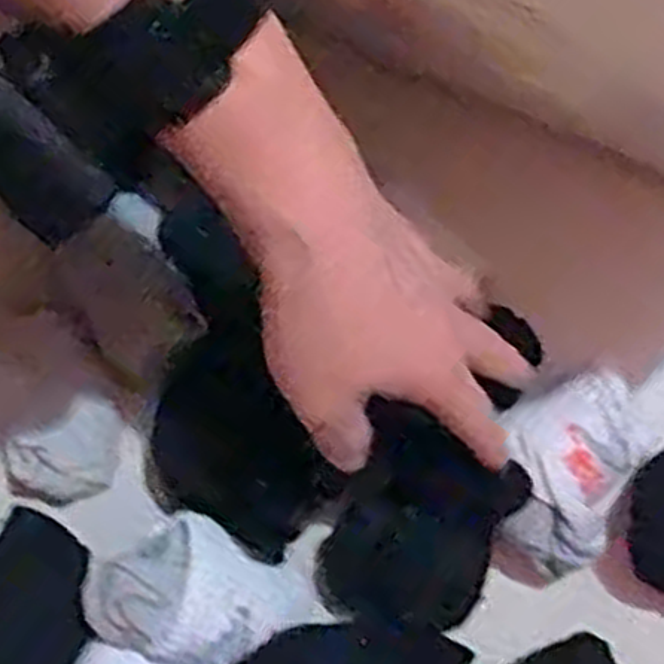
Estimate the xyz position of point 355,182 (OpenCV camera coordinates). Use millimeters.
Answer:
(8, -48, 348)

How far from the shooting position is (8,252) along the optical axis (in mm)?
572

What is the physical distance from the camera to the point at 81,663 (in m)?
0.515

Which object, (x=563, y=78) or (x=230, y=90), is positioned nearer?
(x=230, y=90)

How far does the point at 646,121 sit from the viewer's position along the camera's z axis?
0.482 m

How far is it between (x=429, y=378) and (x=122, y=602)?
19.0 cm

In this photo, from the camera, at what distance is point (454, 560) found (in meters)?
0.499

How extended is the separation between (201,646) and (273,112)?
263 millimetres

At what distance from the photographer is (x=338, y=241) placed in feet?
1.133

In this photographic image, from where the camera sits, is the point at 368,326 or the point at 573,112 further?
the point at 573,112

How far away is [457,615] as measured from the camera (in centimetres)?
49.9

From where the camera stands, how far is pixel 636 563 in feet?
1.708

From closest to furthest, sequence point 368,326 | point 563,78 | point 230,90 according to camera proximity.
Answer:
point 230,90, point 368,326, point 563,78

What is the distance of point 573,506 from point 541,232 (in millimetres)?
204

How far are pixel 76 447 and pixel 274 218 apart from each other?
25.3cm

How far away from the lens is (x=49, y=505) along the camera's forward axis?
55.4 centimetres

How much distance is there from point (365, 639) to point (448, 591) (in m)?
0.043

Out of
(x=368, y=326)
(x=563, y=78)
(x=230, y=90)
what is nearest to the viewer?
(x=230, y=90)

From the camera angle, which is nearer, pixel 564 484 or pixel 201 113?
pixel 201 113

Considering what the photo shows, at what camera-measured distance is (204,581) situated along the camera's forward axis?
494 mm

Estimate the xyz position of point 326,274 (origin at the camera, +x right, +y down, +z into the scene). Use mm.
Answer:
(-1, -18, 349)

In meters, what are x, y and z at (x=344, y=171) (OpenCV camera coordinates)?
(0.004, -0.050, 0.342)

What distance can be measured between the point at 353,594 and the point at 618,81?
257 mm
